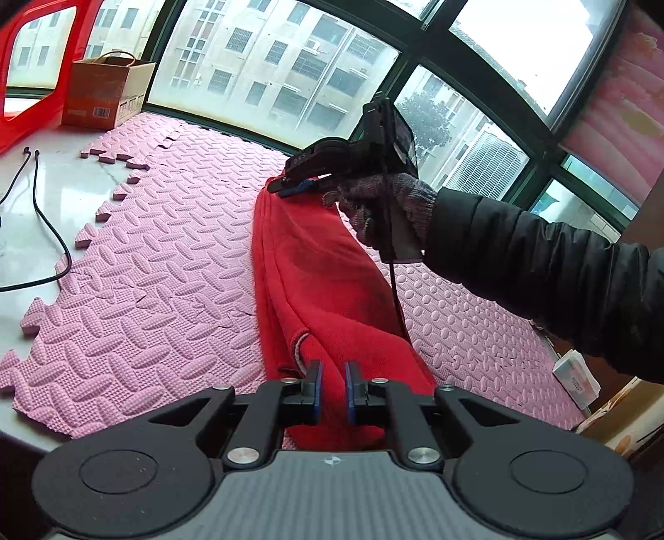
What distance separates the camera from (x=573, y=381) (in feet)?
1.59

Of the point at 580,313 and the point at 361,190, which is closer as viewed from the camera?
the point at 580,313

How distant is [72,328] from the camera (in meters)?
0.17

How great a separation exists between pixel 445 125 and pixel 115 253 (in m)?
0.89

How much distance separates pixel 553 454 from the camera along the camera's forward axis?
0.163 feet

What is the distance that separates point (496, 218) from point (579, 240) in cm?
9.3

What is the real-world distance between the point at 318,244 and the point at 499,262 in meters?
0.20

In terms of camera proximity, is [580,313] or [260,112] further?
[260,112]

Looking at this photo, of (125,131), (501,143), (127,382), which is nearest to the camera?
(127,382)

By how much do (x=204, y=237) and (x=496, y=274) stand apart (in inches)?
12.49

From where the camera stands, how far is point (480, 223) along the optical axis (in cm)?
26.1

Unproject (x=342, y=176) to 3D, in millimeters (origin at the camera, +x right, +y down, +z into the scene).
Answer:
(9, -129, 324)

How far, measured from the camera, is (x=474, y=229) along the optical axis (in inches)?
10.38

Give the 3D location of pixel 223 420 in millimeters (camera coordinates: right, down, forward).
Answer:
(-33, 37, 82)

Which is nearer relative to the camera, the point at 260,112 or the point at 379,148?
the point at 379,148

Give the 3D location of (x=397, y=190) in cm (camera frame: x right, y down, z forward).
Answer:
(6.4, -10.3, 29.3)

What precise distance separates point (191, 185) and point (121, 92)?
300mm

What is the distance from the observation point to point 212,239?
341 mm

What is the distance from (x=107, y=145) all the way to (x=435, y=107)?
32.20 inches

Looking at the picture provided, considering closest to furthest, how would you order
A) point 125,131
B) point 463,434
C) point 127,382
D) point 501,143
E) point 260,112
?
point 463,434, point 127,382, point 125,131, point 260,112, point 501,143

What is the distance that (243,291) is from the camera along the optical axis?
11.92 inches

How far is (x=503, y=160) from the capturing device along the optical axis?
889mm

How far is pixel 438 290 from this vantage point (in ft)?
1.78
